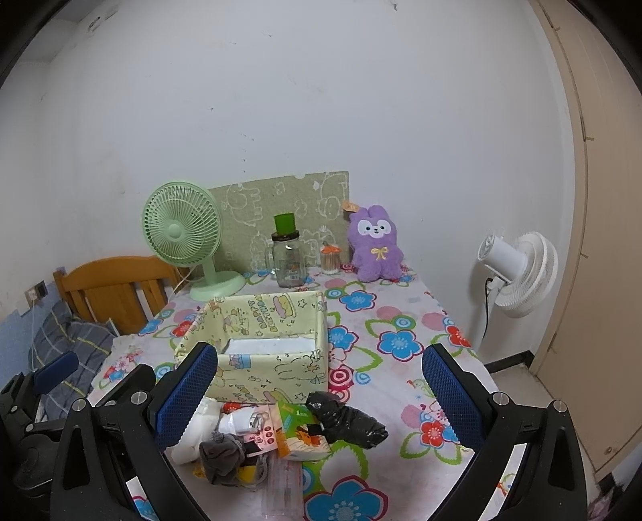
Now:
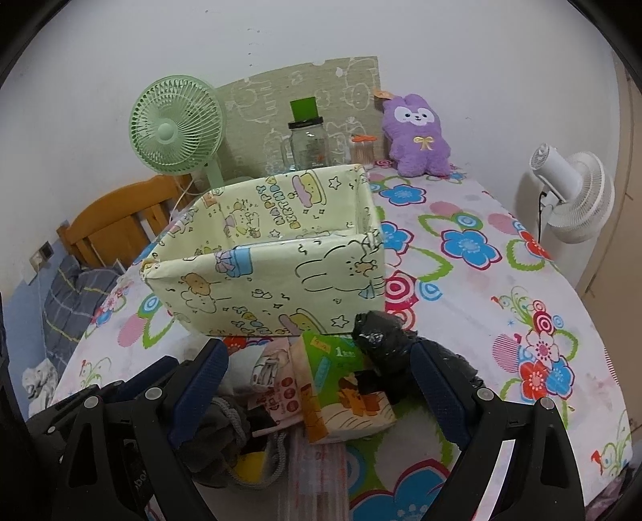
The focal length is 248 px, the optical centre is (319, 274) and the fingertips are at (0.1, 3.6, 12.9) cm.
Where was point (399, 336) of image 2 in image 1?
[331, 405]
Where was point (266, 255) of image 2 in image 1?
[259, 360]
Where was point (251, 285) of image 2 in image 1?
[248, 374]
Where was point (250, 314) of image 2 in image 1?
[246, 389]
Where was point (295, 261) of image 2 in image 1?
[274, 363]
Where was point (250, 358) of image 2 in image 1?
[247, 414]
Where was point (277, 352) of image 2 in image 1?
[261, 413]
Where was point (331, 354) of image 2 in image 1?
[293, 413]
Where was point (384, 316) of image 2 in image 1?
[324, 394]
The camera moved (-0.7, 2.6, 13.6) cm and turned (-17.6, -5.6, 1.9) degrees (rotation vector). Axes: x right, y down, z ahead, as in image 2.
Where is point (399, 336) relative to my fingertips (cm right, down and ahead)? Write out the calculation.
Match in image 1: (331, 405)
Lens distortion: noticeable, but triangulation still works here
With the camera's turn undone = (331, 405) rotated by (17.6, 5.6, -1.9) degrees = (356, 319)
Shift in x = 356 - 399 = -43 px
Pixels from centre = 356 - 319 = 37 px
Depth = (focal length * move right - pixels from centre * move ahead) / shift = (248 * (-0.7) - 37 * 13.6) / (-43) = (-173.6 - 503.2) / (-43) = -676.8 / (-43) = 15.7 cm
Right of the camera ~ 5.4 cm
Down from the camera ~ 4.2 cm
From the fingertips = (right, down, depth) - fingertips = (5.4, 4.2, 15.7) - (0.1, 3.6, 12.9) = (5.3, 0.6, 2.8) cm
Between the fingers? no
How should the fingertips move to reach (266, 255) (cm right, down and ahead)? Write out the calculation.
Match in image 1: (259, 360)
Lens distortion: too large to triangulate
Depth ~ 15.2 cm
Right of the camera = (x - centre x) * depth / focal length = (266 - 319) * 15.2 / 248 = -3.2 cm
Down from the camera = (y - centre y) * depth / focal length = (255 - 274) * 15.2 / 248 = -1.2 cm
From the fingertips = (right, down, depth) - fingertips = (-3.2, -1.2, 15.2) - (0.1, 3.6, 12.9) = (-3.3, -4.8, 2.3) cm
Between the fingers? no
